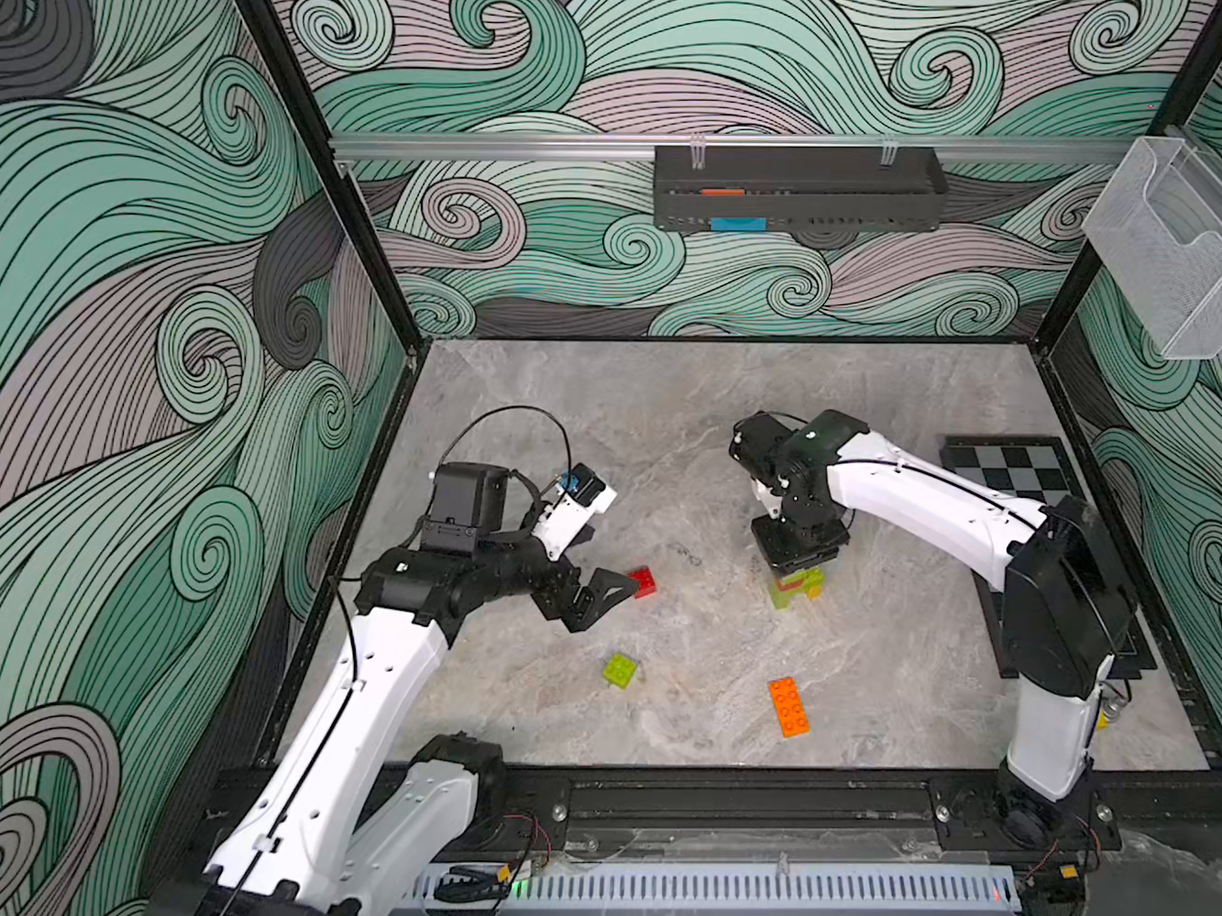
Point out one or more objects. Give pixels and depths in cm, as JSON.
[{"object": "orange flat lego plate", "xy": [786, 696], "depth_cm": 82.9}, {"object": "black base rail", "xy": [533, 804], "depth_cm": 75.3}]
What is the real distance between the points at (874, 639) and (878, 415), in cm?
38.5
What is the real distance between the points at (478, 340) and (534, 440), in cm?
27.7
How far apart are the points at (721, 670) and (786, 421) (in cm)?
36.0
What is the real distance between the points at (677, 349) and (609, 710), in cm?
62.4
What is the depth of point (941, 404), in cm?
114.2
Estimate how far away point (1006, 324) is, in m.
1.26
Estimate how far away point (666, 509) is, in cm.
101.5
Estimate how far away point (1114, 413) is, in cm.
108.4
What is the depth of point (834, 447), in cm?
61.9
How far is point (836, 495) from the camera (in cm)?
62.2
